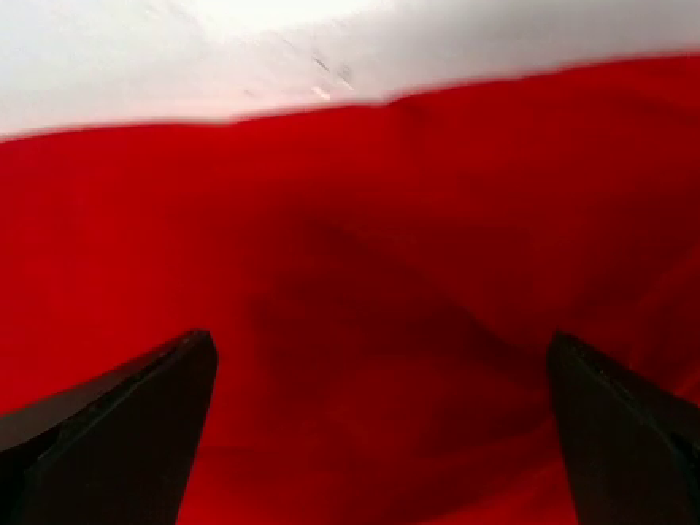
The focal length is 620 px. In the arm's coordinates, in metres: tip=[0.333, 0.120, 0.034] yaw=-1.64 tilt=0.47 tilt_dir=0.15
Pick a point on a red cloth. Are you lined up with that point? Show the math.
Red cloth: at (380, 264)
Going straight down, the gripper lands at: (392, 306)
Offset right in the picture ≈ -0.004 m
Offset up in the picture ≈ 0.013 m
Picture right, in the arm's axes = (cos(yaw), sin(yaw)) = (cos(-1.64), sin(-1.64)) = (-0.069, -0.998)
Picture up, in the arm's axes = (-sin(yaw), cos(yaw)) = (0.998, -0.069)
Move = offset right · picture right + offset up · picture up = -0.004 · (-0.069, -0.998) + 0.013 · (0.998, -0.069) = (0.013, 0.003) m
Target = tip + move = (0.333, 0.120) + (0.013, 0.003) = (0.346, 0.123) m
Length of the move = √(0.013² + 0.003²) = 0.013 m
Lined up (within 0.02 m)? 0.013 < 0.02, so yes
